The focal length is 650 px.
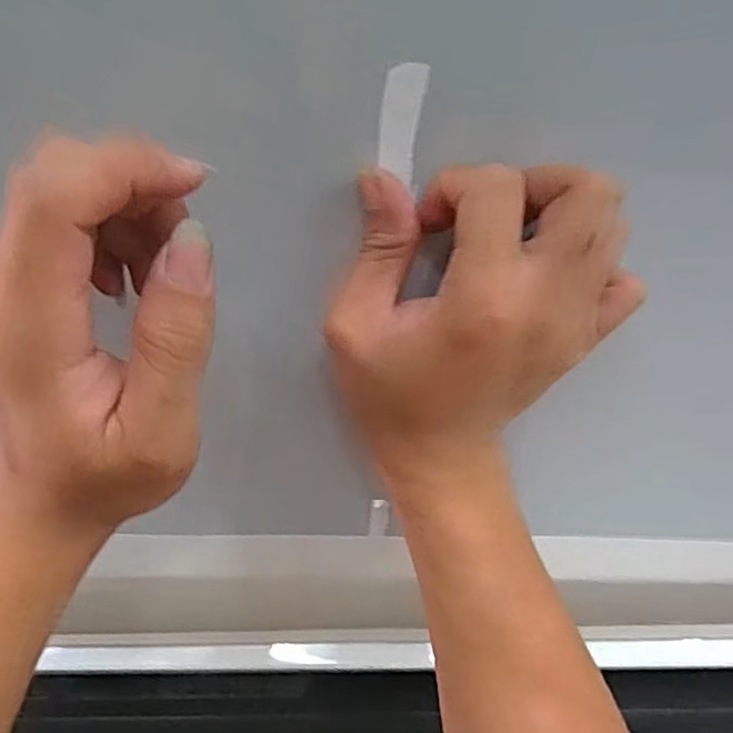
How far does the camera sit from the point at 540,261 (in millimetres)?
228

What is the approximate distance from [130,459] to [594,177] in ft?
0.578

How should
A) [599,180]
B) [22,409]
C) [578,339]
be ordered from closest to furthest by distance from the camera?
[22,409] < [599,180] < [578,339]

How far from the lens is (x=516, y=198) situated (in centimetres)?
22.1

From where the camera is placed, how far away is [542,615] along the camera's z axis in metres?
0.260

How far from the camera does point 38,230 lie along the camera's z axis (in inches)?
6.42

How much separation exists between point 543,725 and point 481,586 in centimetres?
5.5

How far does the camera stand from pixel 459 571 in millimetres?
260

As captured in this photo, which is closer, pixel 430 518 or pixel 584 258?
pixel 584 258

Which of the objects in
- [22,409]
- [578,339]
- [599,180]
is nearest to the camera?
[22,409]

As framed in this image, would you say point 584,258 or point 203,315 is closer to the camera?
point 203,315

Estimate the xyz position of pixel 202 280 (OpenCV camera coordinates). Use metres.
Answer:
(-0.048, -0.025, 0.189)

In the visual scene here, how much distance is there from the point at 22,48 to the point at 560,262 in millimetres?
559

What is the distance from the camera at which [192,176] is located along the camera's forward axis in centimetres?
18.6

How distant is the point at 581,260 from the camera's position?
8.96 inches

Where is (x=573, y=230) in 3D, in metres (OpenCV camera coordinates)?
(0.071, -0.047, 0.223)

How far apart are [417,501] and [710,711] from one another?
1.778 ft

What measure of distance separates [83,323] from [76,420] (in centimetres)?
2.8

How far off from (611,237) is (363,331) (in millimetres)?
96

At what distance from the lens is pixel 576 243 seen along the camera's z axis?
0.224 metres

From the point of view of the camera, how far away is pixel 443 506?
0.261m

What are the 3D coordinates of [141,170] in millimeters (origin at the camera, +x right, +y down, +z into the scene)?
(-60, -53, 174)

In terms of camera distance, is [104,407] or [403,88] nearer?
[104,407]
